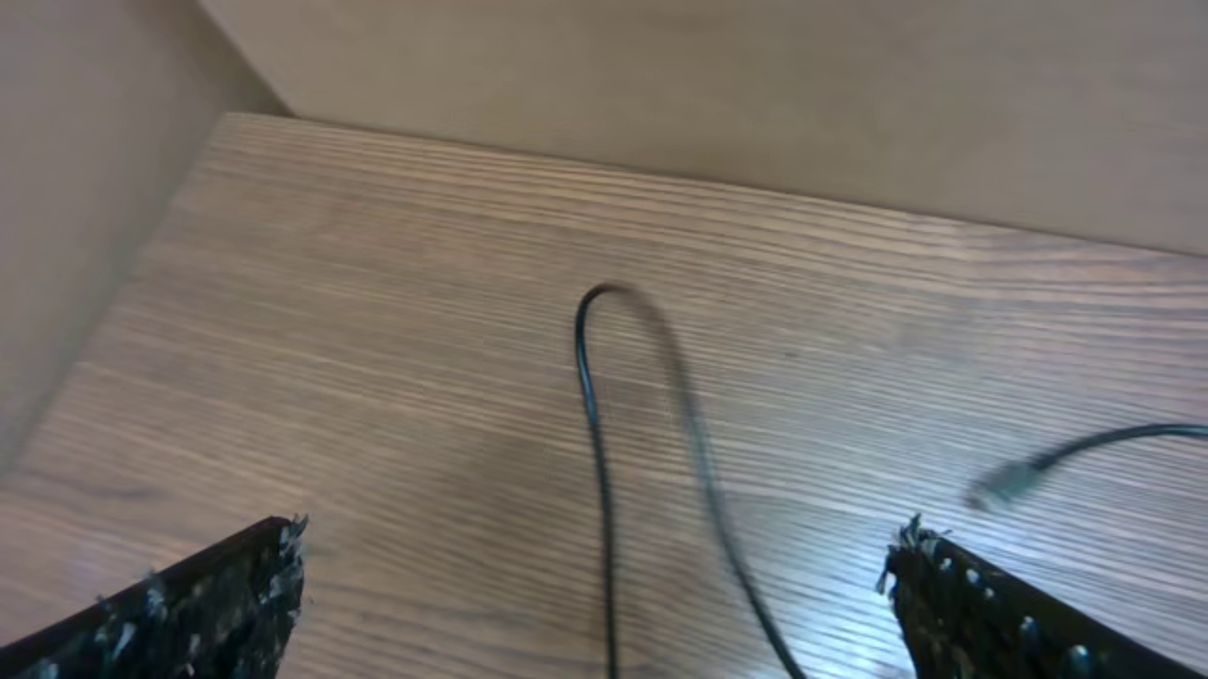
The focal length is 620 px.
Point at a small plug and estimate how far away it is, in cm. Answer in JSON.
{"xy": [1012, 480], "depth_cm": 27.9}
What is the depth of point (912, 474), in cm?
28.7
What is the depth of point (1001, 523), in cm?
27.4
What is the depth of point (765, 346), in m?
0.321
